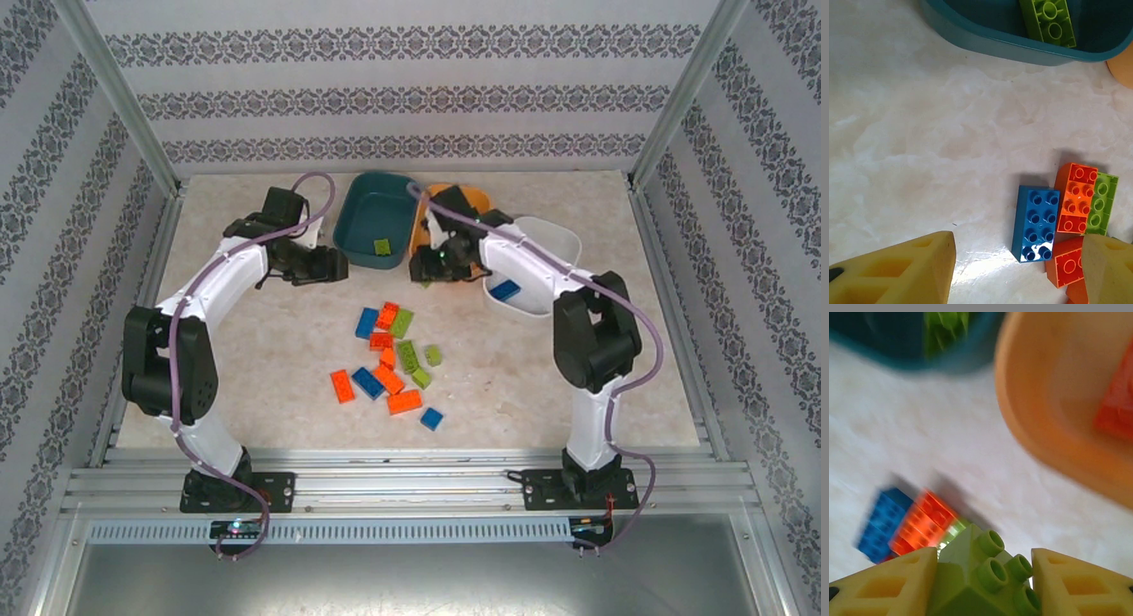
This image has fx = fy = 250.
Distance the end effector must still advance to draw level with the green brick at pixel (1102, 204)? -> Roughly 0.134 m
Give me the depth of the blue brick at pixel (1035, 223). -> Roughly 0.208 m
which way to nudge the arm for the green brick at pixel (1102, 204), left or right -> Right
Tell me how much farther the gripper must advance to line up with the orange brick at pixel (1076, 197). -> Roughly 0.118 m
Should you shift left or right to be lined up with the blue brick at pixel (1035, 223)? -> Right
